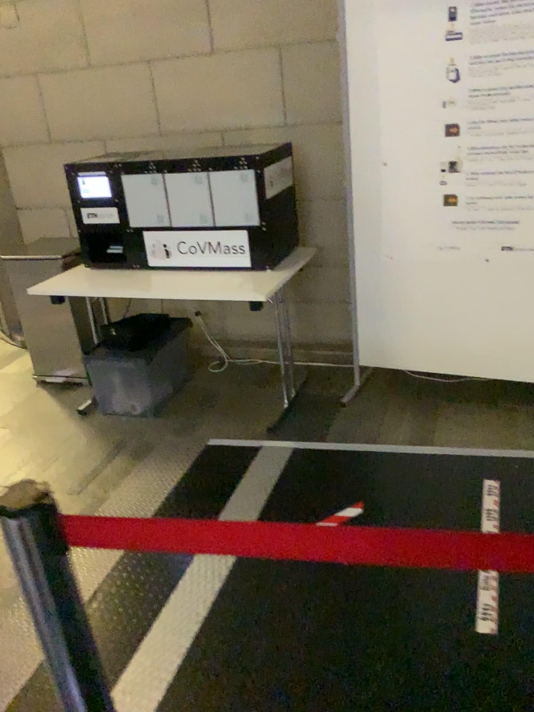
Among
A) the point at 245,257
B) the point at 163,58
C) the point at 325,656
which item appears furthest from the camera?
the point at 163,58

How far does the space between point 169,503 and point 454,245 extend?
1649 millimetres

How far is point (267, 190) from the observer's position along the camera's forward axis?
10.1 feet

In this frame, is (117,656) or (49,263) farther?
(49,263)

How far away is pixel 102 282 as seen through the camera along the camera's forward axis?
3124 millimetres

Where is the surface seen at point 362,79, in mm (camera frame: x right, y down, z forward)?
(405, -1170, 2744)

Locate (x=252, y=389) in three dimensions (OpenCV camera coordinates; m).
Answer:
(-0.08, 0.18, 3.48)

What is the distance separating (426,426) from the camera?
2.92 metres

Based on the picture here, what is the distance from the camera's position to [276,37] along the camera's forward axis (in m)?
3.39

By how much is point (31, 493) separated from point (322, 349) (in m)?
3.04

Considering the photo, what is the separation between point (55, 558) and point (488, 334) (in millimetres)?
2516

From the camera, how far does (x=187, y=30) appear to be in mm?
3518

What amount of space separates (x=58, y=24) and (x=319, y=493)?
10.1 feet

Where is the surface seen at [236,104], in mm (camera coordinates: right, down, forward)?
(-168, -1394, 3591)

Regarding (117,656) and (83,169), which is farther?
(83,169)

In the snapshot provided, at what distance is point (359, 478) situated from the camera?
2489 millimetres

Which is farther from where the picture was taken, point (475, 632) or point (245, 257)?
point (245, 257)

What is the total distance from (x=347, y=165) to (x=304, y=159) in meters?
0.51

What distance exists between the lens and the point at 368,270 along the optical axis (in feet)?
10.2

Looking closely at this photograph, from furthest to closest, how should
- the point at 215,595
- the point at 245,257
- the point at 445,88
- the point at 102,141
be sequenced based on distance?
1. the point at 102,141
2. the point at 245,257
3. the point at 445,88
4. the point at 215,595

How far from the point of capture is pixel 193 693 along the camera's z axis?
5.60ft

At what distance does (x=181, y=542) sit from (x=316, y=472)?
1.82 m

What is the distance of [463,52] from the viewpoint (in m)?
2.55
